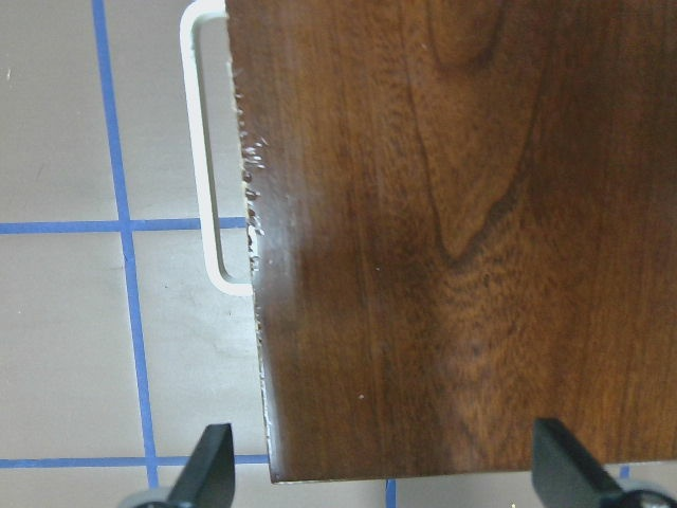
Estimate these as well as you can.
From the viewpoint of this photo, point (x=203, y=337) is 46.7 centimeters away.
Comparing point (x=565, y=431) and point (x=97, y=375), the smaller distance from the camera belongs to point (x=565, y=431).
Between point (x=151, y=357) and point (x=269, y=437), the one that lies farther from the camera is point (x=151, y=357).
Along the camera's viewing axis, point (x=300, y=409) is 25.3 centimeters out.
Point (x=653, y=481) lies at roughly 50.0 centimeters from the camera.
